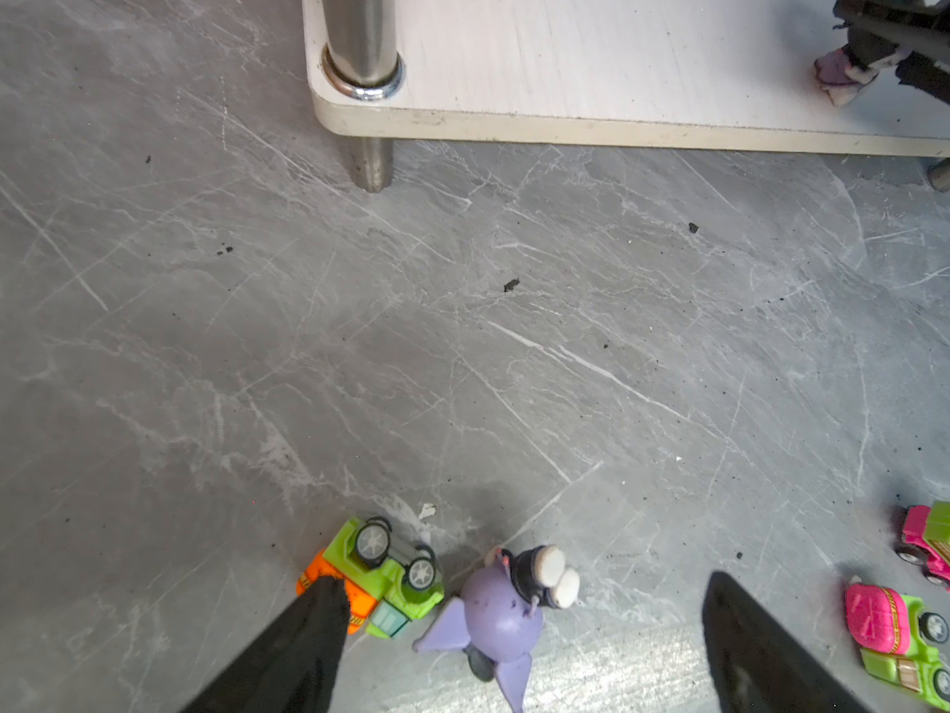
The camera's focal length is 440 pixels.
alignment offset from the gripper axis to the purple figurine: left by 1 cm; down by 8 cm
fingertips to the car at (389,572): 9 cm
the purple figurine distance along gripper axis: 5 cm
